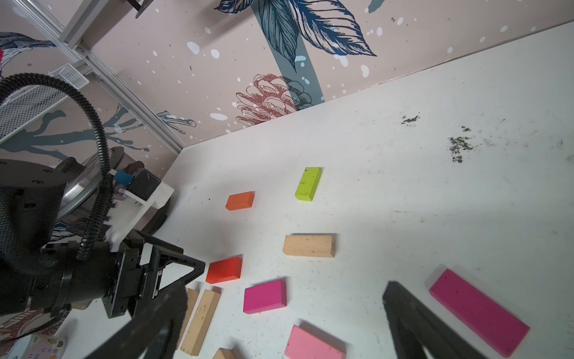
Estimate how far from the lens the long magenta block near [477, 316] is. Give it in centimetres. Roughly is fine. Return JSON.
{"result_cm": 18}
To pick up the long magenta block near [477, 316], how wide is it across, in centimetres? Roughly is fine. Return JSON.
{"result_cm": 3}
